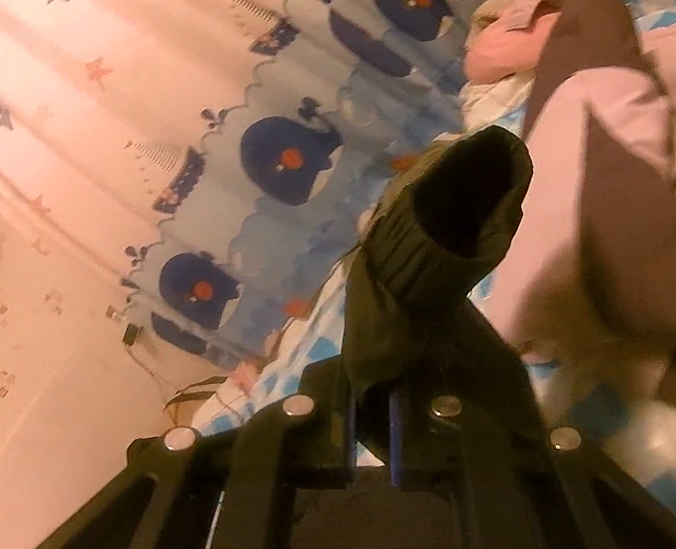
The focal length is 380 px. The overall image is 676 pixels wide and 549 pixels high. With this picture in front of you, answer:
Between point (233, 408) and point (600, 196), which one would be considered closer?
point (600, 196)

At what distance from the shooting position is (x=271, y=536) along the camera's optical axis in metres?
0.05

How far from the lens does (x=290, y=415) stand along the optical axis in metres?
0.08

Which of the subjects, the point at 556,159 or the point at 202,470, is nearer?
the point at 202,470

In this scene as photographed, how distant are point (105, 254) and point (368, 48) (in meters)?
0.91

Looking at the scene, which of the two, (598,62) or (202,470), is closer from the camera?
(202,470)

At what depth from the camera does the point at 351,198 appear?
948 millimetres

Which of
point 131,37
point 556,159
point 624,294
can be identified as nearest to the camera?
point 624,294

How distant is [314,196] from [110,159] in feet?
1.94

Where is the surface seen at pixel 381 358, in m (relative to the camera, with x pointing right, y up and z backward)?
(0.010, -0.019, -0.086)

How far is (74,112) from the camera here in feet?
2.69

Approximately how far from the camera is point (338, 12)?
65.9 centimetres

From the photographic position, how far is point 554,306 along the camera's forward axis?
237 millimetres

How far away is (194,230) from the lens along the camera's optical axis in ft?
3.15

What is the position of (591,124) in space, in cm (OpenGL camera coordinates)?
(17.5, 10.2, -20.6)

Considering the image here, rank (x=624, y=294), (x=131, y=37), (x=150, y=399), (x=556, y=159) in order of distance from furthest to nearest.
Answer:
1. (x=150, y=399)
2. (x=131, y=37)
3. (x=556, y=159)
4. (x=624, y=294)

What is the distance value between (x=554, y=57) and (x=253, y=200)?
0.80 metres

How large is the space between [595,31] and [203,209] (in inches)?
36.31

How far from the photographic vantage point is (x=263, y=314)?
111.3 centimetres

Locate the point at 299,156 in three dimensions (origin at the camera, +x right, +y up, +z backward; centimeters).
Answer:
(-9.6, 28.5, -89.4)

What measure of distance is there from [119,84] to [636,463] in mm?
1182

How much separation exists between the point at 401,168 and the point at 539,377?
69.2cm

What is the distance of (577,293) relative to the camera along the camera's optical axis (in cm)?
20.9
